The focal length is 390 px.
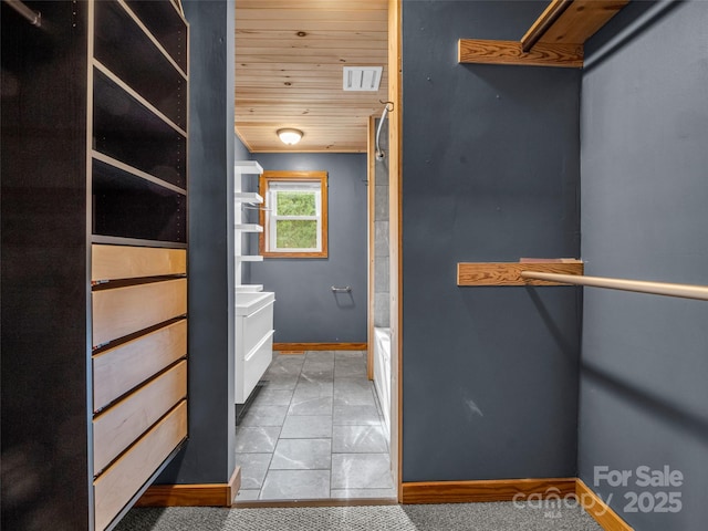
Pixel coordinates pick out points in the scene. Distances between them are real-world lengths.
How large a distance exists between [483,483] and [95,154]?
1875 mm

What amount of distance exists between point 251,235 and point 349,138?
1.58 meters

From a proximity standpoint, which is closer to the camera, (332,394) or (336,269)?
(332,394)

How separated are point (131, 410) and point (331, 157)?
151 inches

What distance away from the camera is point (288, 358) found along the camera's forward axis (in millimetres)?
4184

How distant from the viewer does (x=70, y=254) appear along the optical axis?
98cm

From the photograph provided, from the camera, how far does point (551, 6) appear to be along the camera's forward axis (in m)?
1.37

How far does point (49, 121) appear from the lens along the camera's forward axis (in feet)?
3.20

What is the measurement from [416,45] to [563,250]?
42.8 inches

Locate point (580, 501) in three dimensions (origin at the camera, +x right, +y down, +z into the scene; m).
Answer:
(0.97, 1.01, 1.66)

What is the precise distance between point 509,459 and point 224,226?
1593 mm

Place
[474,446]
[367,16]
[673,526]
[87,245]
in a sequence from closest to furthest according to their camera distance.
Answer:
[87,245] < [673,526] < [474,446] < [367,16]

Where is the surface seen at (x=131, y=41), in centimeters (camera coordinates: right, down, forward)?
(-79, -80, 138)

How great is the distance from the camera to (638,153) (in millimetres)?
1356

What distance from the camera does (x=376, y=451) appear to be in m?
2.14

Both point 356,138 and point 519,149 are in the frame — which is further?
point 356,138

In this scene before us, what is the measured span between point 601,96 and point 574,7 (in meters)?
0.36

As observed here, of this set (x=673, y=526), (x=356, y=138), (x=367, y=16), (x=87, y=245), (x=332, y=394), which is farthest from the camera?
(x=356, y=138)

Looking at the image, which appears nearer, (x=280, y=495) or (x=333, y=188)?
(x=280, y=495)

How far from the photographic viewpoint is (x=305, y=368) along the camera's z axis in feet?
12.4

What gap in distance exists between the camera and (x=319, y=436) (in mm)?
2324

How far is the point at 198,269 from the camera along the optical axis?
5.41ft

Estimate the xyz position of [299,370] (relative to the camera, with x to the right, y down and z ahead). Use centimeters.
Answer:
(-53, 101, 375)
